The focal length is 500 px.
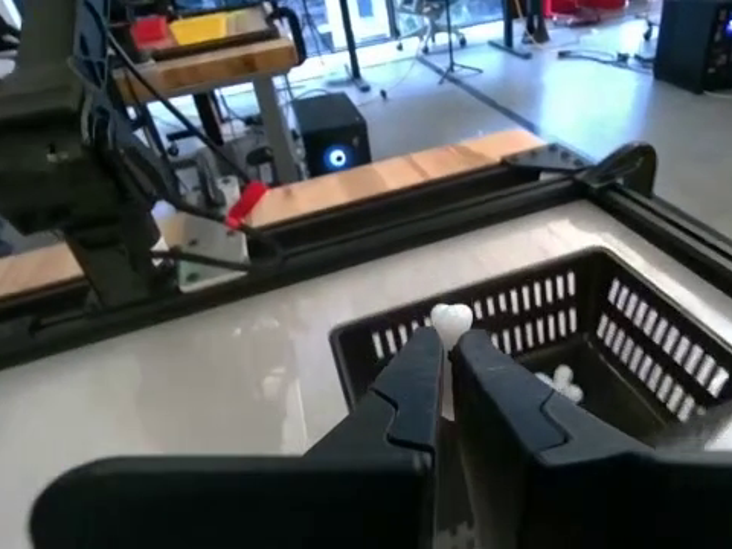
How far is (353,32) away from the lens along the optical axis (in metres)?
4.01

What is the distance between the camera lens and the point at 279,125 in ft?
4.67

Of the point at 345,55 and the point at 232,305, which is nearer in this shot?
the point at 232,305

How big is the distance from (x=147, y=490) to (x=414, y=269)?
13.31 inches

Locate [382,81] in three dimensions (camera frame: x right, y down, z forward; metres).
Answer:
(0.135, -1.534, 3.923)

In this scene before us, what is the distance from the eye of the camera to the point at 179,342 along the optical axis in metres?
0.35

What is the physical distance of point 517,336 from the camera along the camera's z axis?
0.27 meters

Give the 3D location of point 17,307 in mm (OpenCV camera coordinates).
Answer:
(-259, 25, 391)

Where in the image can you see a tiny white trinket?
(453, 322)

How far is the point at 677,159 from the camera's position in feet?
7.01

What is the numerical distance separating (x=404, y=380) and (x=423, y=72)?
423.1 centimetres

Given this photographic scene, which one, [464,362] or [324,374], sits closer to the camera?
[464,362]

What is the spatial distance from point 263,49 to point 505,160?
3.216 ft

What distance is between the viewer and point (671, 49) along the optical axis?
9.150 ft

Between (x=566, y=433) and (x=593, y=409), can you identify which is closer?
(x=566, y=433)

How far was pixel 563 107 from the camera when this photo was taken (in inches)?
113.53

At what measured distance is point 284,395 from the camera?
0.952 ft

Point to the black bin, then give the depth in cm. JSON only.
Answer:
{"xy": [565, 343], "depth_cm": 27.0}

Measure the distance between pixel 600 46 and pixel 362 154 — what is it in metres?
2.90
